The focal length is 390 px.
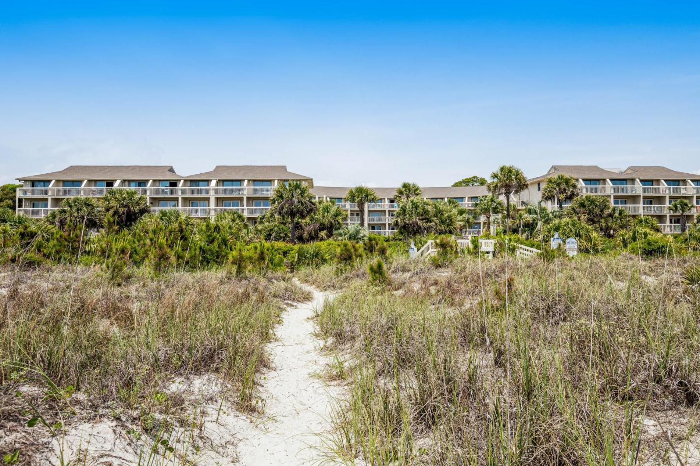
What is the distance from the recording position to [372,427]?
3118 millimetres

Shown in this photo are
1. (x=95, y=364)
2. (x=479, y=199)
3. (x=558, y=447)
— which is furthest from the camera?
(x=479, y=199)

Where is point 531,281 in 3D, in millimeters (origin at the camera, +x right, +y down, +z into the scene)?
(2769, 745, 5831)

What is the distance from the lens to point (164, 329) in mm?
4821

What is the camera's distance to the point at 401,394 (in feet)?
11.6

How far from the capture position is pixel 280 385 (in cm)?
455

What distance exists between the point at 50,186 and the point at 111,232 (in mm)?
47962

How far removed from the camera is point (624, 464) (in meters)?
2.30

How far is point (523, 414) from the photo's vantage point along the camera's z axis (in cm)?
276

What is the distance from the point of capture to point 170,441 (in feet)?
9.40

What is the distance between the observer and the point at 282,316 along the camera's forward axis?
322 inches

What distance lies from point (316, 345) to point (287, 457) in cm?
302

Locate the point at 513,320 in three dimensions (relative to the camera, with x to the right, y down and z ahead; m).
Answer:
(1.93, 1.03, 4.51)

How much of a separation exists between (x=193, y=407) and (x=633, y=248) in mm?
14055

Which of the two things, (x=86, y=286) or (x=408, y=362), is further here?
(x=86, y=286)

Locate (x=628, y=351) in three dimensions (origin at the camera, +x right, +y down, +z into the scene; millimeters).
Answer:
(2595, 1107, 3554)

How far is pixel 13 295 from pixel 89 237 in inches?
195

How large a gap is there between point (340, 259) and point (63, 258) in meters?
8.20

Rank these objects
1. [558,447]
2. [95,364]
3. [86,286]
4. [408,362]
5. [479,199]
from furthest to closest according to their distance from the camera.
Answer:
[479,199]
[86,286]
[408,362]
[95,364]
[558,447]

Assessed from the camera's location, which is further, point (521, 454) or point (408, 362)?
point (408, 362)

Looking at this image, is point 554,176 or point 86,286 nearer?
point 86,286

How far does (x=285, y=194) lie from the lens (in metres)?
35.9

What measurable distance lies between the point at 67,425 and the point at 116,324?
2675mm
